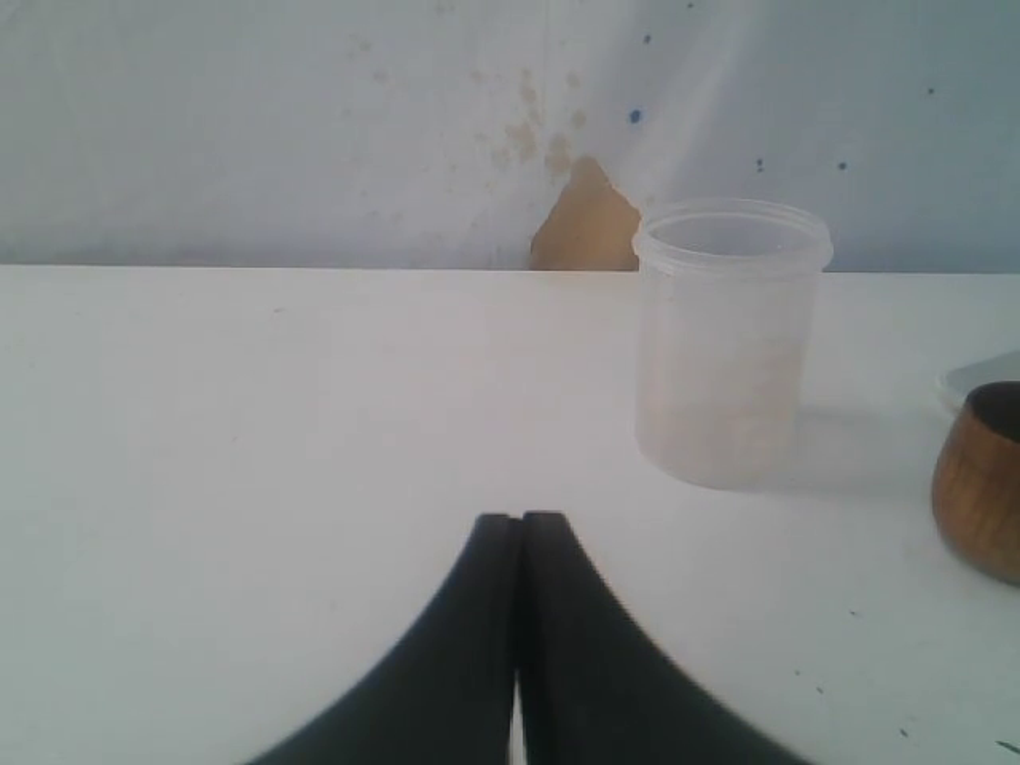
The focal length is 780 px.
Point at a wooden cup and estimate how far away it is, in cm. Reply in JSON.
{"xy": [976, 485], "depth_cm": 36.5}
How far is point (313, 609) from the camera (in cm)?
37.2
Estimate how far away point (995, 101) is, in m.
0.681
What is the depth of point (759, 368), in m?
0.409
